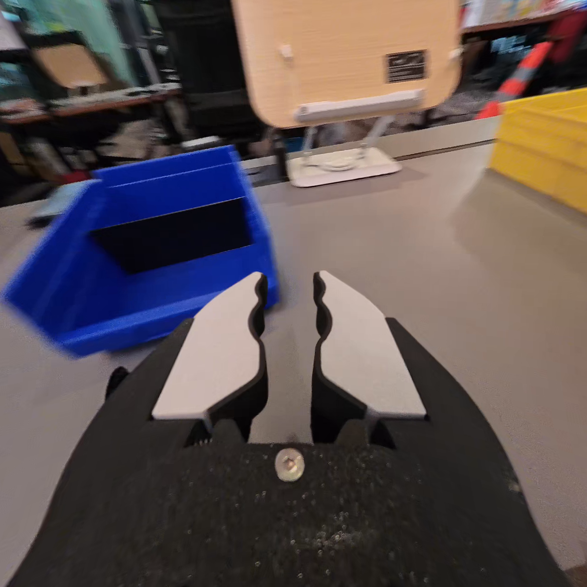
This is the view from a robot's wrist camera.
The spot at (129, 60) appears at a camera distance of 344.8 centimeters.
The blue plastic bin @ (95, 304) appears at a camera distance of 27.5 centimeters.
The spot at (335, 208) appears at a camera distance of 42.8 centimeters.
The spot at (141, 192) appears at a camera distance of 40.0 centimeters.
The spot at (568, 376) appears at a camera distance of 20.3 centimeters.
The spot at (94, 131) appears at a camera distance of 217.5 centimeters.
